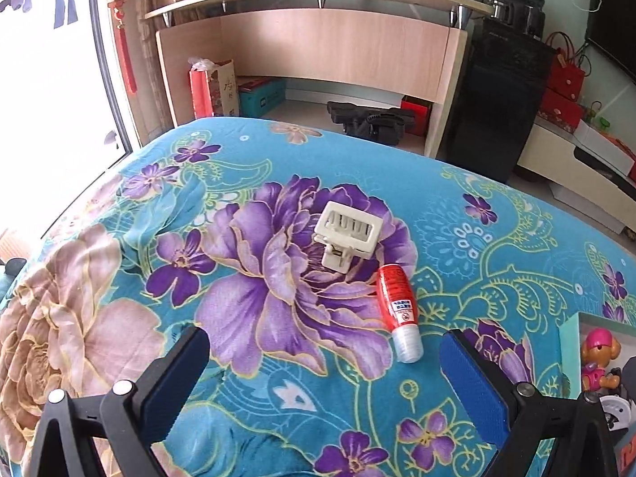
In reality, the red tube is 2.7 centimeters wide.
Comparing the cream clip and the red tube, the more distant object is the cream clip.
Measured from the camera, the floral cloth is 20.5 centimeters away.
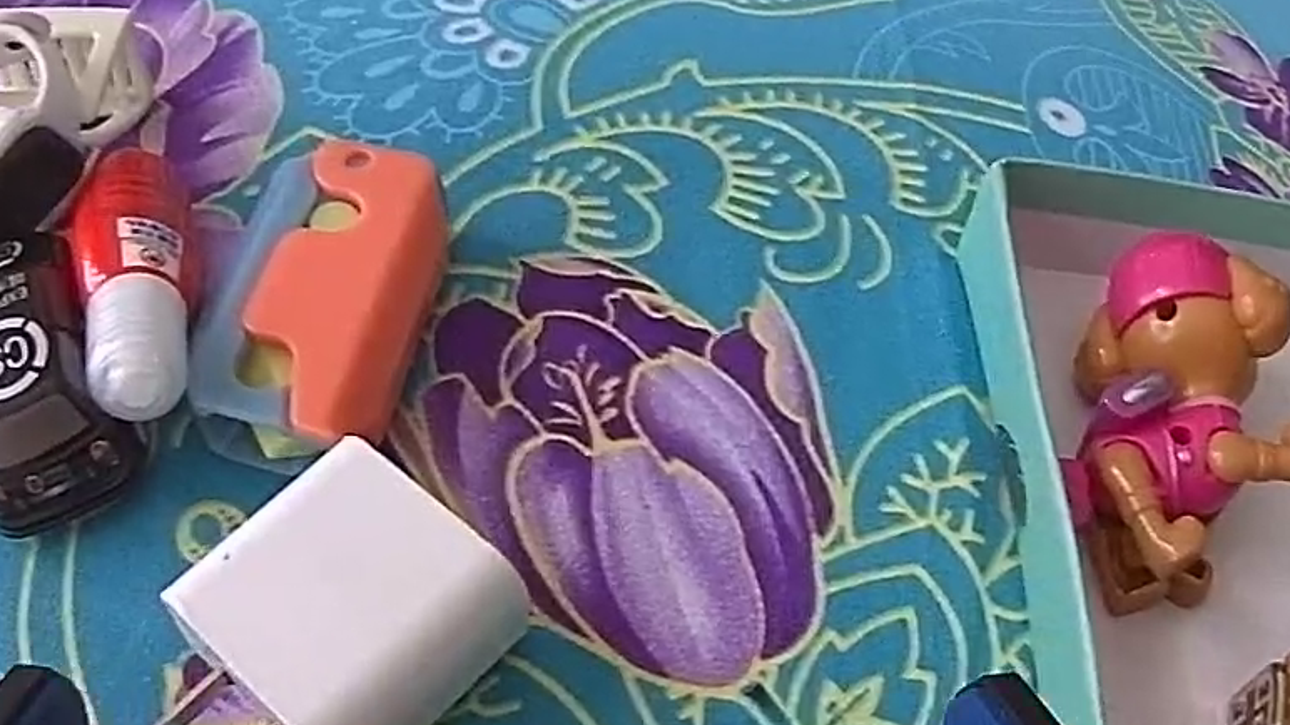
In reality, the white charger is 4.1 centimeters wide.
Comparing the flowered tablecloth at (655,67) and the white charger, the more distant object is the flowered tablecloth.
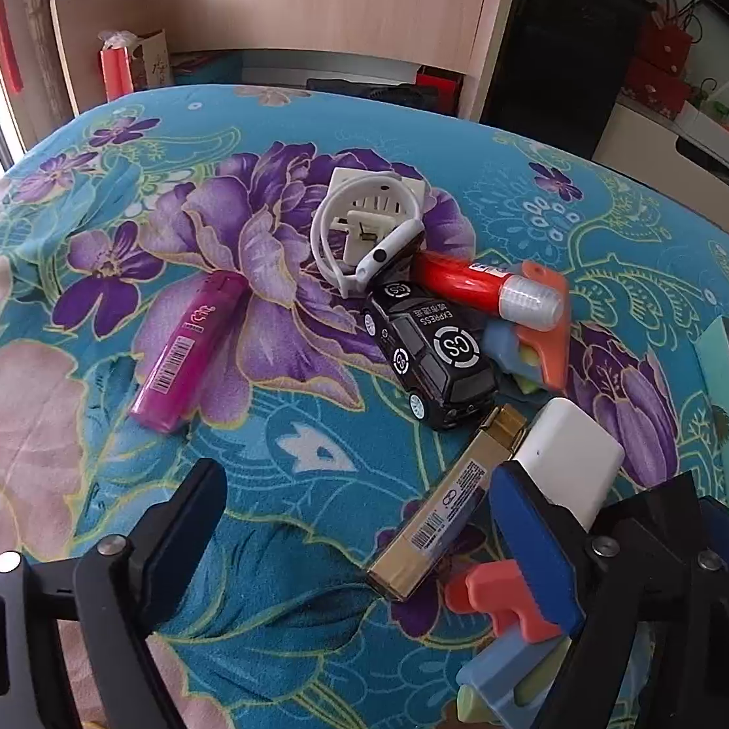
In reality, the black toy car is 3.7 centimeters wide.
